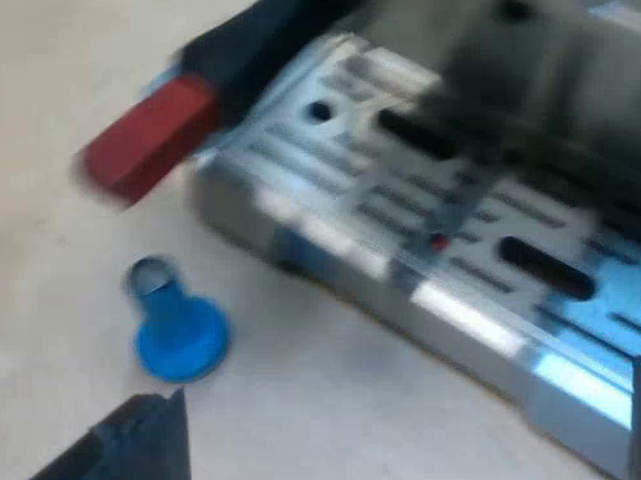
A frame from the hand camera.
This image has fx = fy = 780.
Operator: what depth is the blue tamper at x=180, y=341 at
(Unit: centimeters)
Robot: about 41.8 centimeters
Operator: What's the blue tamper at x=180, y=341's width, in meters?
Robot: about 0.040 meters
